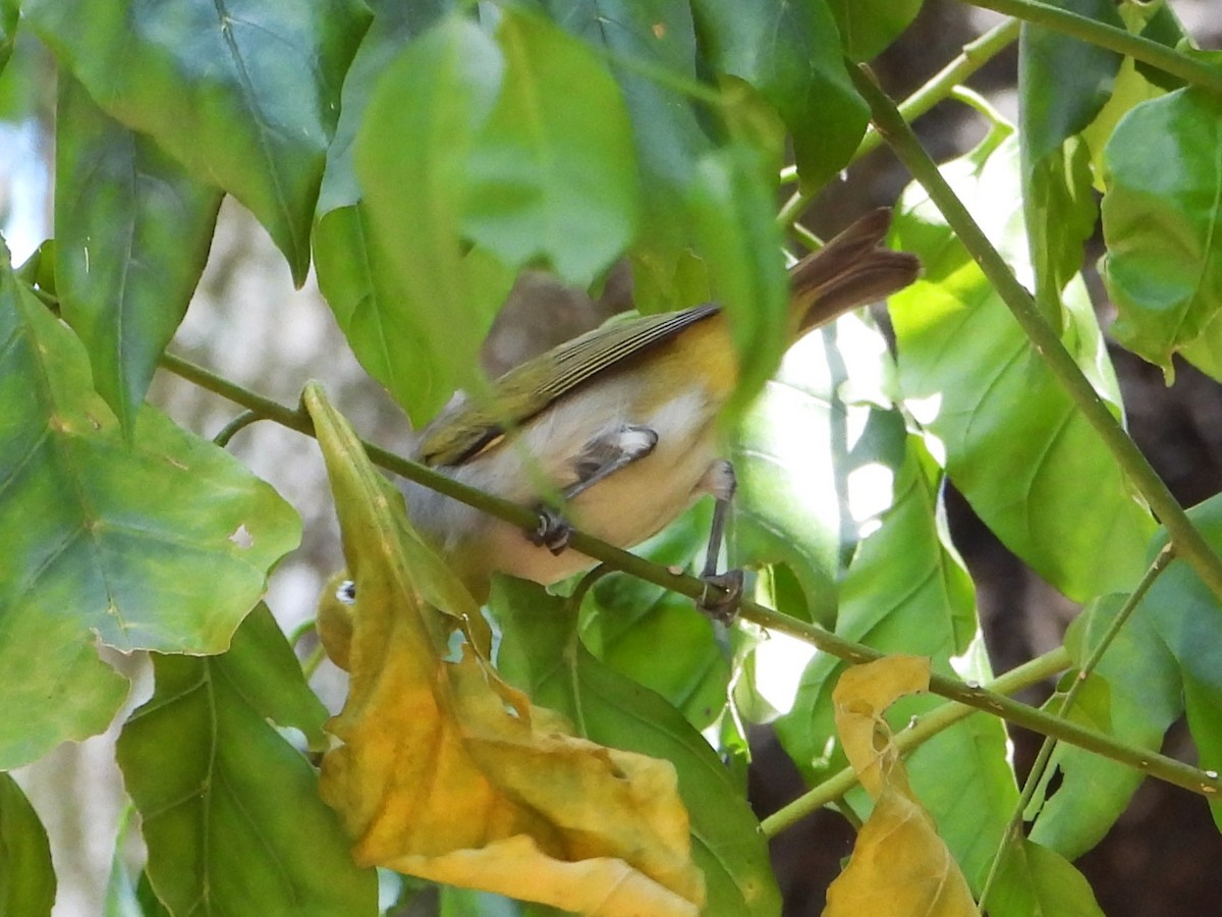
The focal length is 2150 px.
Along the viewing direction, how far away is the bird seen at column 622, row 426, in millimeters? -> 343 millimeters
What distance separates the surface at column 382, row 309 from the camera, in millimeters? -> 262 millimeters
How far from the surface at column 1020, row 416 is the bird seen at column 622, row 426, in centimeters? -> 6.3 centimeters
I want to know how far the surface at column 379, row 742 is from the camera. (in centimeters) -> 23.4 centimeters
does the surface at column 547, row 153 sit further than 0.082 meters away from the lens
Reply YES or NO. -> YES
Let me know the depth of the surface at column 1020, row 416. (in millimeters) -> 337 millimeters
